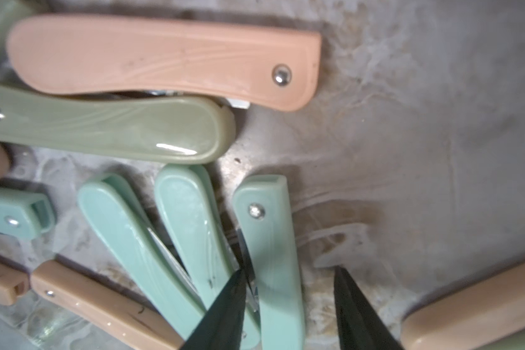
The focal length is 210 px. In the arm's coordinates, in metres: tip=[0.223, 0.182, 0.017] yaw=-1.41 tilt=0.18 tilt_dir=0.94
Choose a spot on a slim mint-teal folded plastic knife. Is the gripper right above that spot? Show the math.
Slim mint-teal folded plastic knife: at (271, 233)
Going straight down, the gripper lands at: (291, 280)
Error right in the picture ≈ -0.007 m
Error up in the picture ≈ 0.026 m
Picture right, in the arm's axes = (cos(yaw), sin(yaw)) = (cos(-1.41), sin(-1.41)) = (0.160, -0.987)
Picture up, in the arm's axes = (-sin(yaw), cos(yaw)) = (0.987, 0.160)
Move = error right × picture right + error up × picture up = -0.007 × (0.160, -0.987) + 0.026 × (0.987, 0.160) = (0.025, 0.011) m
New position = tip + move = (0.223, 0.182) + (0.025, 0.011) = (0.248, 0.193) m
Distance to move = √(0.025² + 0.011²) = 0.027 m
Lined up (within 0.02 m)? 0.027 ≥ 0.02, so no
